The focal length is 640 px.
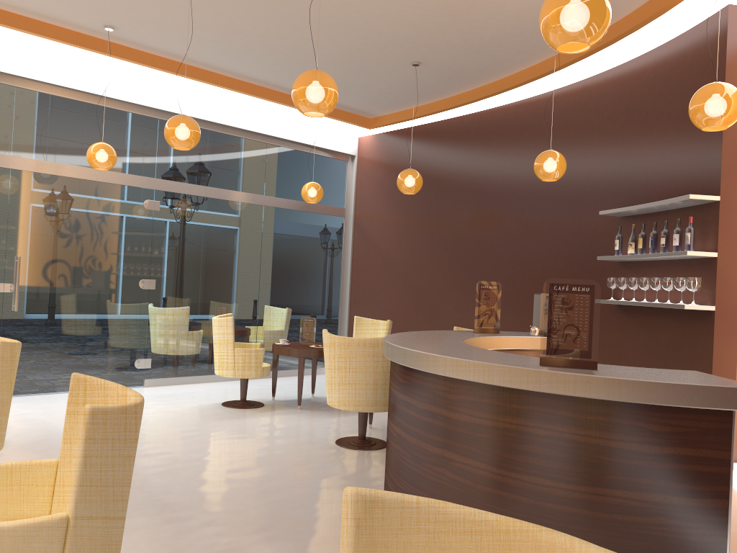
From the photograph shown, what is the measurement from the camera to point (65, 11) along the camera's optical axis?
6.35 meters

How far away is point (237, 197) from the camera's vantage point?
8.89 meters

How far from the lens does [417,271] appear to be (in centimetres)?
920

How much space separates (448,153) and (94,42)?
459cm

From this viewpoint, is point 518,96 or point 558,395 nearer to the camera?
point 558,395

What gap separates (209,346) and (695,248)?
6.04m

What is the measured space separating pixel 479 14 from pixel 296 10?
172 centimetres

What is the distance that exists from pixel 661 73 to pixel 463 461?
4.51 metres

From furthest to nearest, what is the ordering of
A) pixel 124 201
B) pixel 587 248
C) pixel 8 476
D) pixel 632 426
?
pixel 124 201 > pixel 587 248 > pixel 632 426 > pixel 8 476

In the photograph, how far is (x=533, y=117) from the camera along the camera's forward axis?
765 centimetres

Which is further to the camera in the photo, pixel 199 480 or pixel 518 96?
pixel 518 96

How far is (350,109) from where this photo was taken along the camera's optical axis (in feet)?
30.9

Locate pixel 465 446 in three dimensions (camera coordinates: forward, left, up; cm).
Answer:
(314, -48, -84)

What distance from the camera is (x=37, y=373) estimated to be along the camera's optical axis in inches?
283

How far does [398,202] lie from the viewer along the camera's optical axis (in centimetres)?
955

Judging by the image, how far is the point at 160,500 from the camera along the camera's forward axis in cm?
407

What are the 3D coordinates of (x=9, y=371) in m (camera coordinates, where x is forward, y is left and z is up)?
(3.69, 2.08, -0.55)

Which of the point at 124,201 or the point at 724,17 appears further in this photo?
the point at 124,201

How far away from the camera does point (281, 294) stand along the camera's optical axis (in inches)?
372

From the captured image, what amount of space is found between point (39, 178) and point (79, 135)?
0.70m

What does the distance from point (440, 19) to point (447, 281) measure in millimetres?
3680

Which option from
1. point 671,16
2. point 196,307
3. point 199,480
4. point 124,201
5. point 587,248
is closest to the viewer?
point 199,480

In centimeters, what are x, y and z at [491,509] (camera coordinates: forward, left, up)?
(302, -58, -110)
